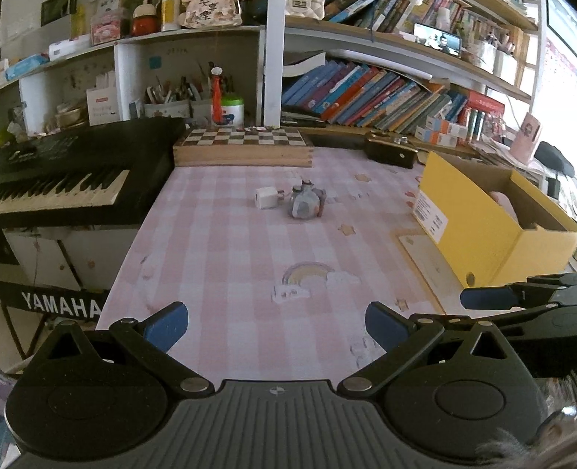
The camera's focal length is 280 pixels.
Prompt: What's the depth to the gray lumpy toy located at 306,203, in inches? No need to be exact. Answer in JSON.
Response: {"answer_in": 15}

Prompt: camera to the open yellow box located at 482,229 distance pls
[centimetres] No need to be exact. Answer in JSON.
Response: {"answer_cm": 27}

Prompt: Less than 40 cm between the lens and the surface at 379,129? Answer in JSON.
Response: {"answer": false}

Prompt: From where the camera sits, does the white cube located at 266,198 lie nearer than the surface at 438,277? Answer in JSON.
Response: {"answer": false}

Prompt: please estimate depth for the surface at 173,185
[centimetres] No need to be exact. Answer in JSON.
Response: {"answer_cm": 46}

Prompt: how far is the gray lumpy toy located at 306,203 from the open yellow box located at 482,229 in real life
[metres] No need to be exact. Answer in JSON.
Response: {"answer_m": 0.24}

